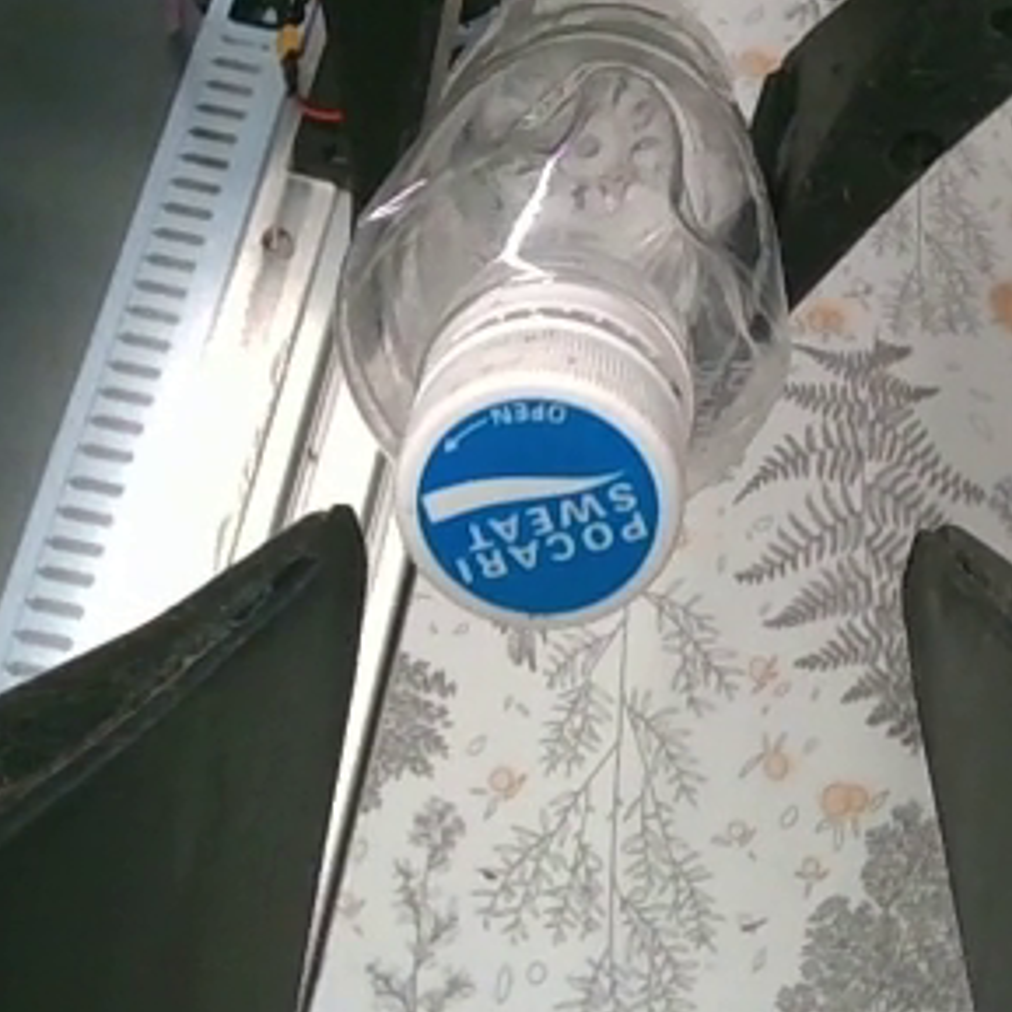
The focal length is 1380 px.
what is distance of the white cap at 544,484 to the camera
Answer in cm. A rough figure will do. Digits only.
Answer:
14
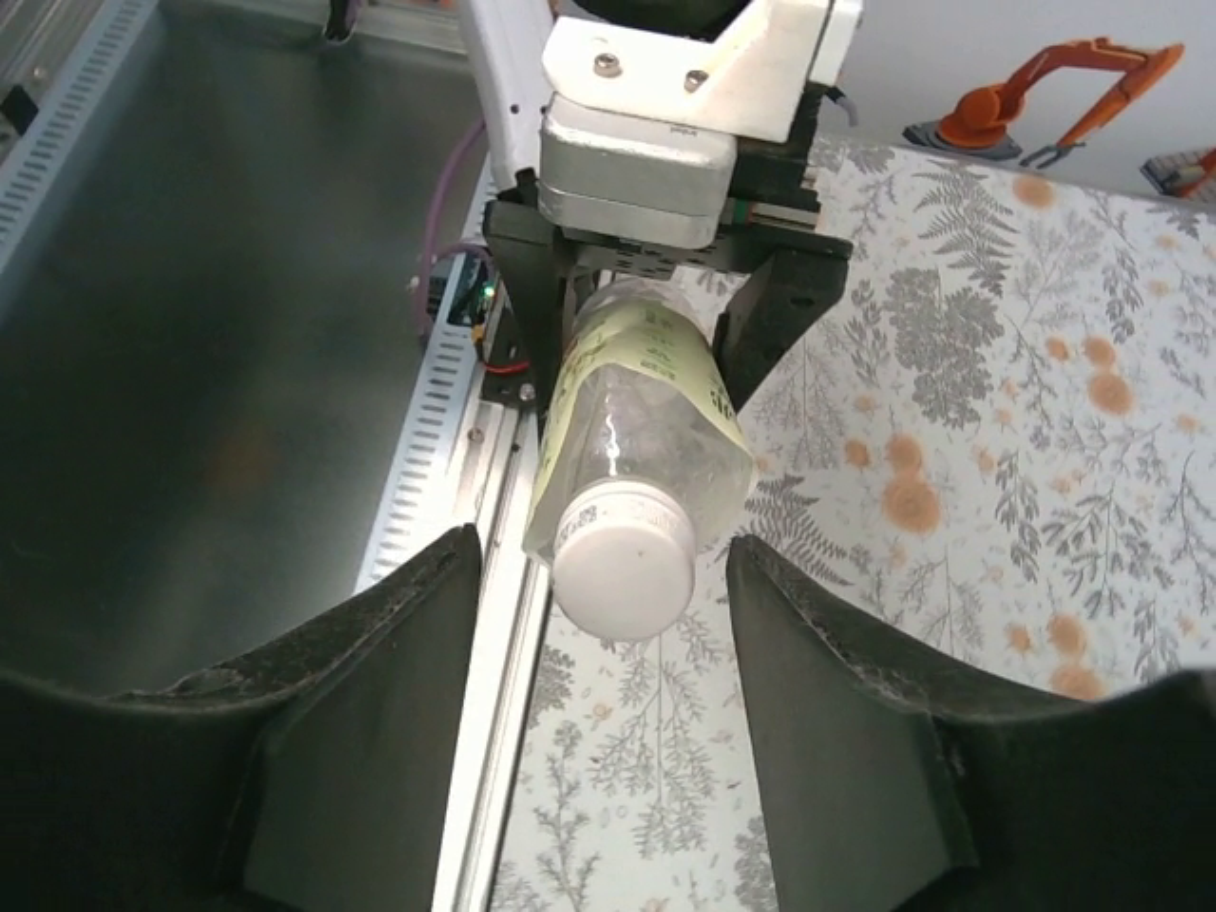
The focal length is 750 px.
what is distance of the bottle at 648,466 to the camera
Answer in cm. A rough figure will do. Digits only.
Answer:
17
